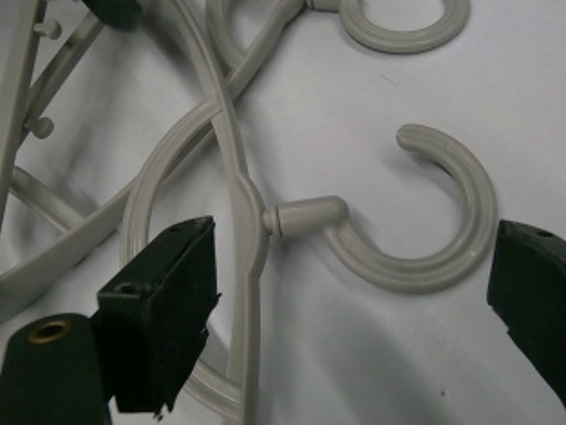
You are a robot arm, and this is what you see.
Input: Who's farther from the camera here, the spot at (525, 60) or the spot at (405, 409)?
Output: the spot at (525, 60)
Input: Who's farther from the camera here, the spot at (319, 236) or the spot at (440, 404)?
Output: the spot at (319, 236)
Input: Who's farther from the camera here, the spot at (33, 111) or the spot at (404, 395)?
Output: the spot at (33, 111)
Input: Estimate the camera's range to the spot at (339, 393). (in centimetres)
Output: 12.4 cm
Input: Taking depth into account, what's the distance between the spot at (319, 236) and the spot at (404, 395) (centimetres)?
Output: 6.1 cm
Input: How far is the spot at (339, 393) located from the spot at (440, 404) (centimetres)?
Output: 3.1 cm
